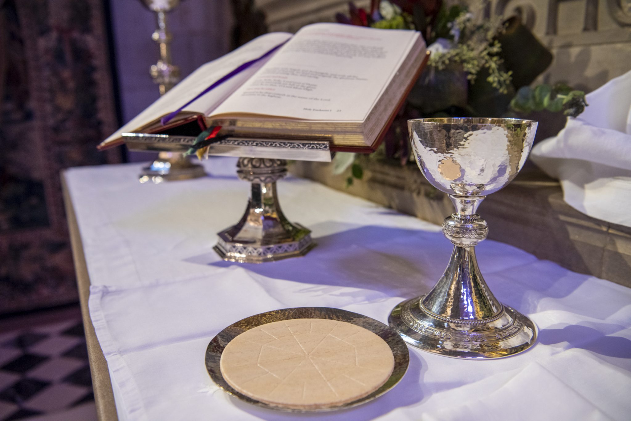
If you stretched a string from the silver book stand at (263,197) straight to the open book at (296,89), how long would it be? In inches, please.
about 5.9 inches
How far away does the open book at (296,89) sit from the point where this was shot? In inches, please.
about 27.2 inches
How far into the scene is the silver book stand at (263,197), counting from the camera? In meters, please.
about 0.786 meters
